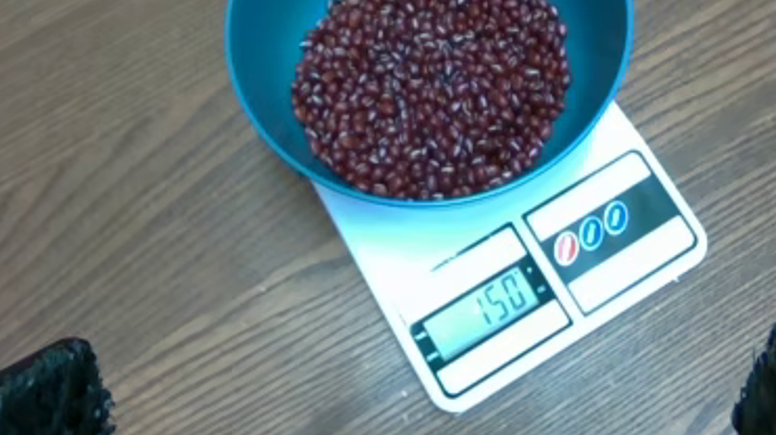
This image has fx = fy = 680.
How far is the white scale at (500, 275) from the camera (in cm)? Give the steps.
Actual size ≈ 15.2 cm
Edges: (380, 305), (650, 151)
Size in pixels = √((650 − 380)² + (305 − 151)²) = 311 px
Distance = focal length × actual size / size in pixels = 680 × 15.2 / 311 = 33.2 cm
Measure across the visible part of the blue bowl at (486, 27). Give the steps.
Actual size ≈ 16.9 cm
Edges: (226, 27), (632, 27)
Size in pixels = 632 − 226 = 406 px
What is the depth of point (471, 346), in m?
0.313
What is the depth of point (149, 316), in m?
0.342
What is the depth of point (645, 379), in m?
0.319
